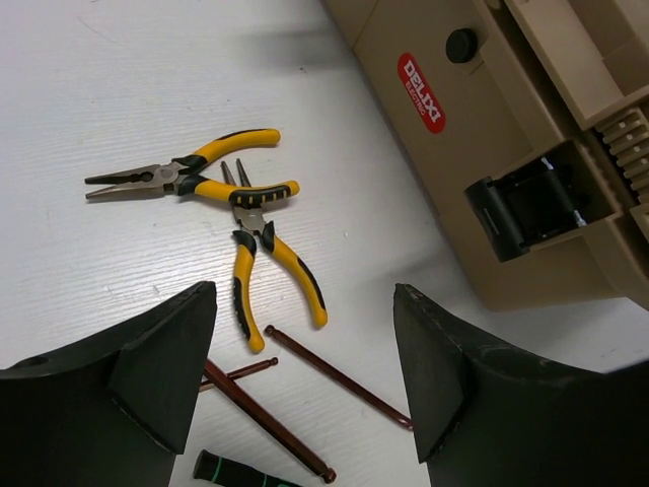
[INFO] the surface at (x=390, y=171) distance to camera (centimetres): 40
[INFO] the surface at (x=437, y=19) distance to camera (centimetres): 30
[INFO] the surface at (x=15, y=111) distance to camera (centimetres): 31
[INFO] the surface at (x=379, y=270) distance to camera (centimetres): 36
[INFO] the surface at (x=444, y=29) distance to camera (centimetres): 29
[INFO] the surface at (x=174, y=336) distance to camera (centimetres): 11
